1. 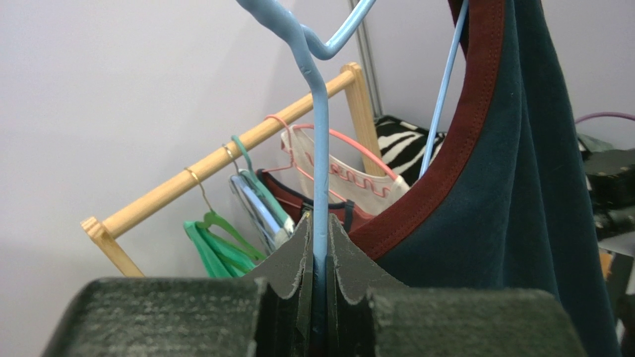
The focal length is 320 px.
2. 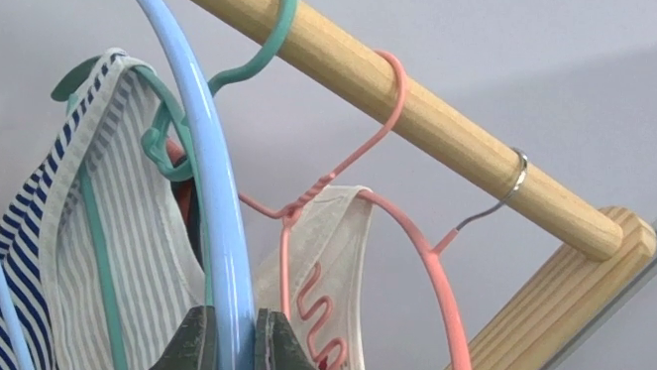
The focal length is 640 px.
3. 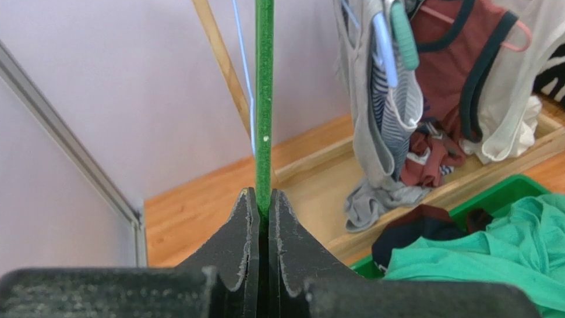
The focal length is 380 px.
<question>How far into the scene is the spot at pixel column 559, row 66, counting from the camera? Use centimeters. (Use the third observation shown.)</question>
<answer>about 77.5 cm</answer>
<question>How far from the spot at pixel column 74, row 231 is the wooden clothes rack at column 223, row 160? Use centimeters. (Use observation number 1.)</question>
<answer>about 35.9 cm</answer>
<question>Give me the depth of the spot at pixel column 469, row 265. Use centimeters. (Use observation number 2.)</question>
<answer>about 78.3 cm</answer>
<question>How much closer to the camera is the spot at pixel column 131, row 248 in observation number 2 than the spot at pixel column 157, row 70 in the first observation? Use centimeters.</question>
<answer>33.0 cm</answer>
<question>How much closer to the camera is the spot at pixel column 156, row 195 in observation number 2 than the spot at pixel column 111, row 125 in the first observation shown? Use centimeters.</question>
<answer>29.8 cm</answer>
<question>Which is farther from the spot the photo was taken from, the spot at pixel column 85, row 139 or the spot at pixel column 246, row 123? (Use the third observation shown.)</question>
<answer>the spot at pixel column 85, row 139</answer>
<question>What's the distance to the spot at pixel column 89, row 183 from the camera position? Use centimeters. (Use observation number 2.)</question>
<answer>about 36.6 cm</answer>
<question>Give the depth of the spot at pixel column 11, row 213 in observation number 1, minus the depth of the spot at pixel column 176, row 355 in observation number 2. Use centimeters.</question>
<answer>43.2 cm</answer>
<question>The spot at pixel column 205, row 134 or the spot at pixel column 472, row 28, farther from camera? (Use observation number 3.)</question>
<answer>the spot at pixel column 205, row 134</answer>
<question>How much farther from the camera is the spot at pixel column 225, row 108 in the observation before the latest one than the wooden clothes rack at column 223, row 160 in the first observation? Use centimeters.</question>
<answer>11.3 cm</answer>
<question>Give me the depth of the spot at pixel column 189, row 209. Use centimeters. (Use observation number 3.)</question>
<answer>about 88.8 cm</answer>
